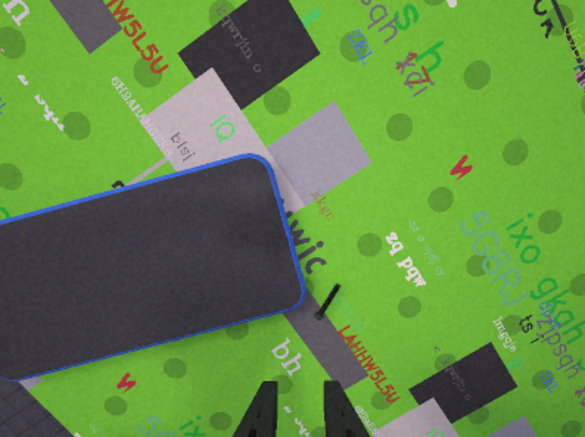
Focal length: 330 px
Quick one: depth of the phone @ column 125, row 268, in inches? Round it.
6
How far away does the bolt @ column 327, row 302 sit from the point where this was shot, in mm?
161
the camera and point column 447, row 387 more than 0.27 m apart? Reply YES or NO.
NO
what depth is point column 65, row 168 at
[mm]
152
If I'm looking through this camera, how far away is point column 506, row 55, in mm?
144
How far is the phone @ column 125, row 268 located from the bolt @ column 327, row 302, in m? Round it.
0.10
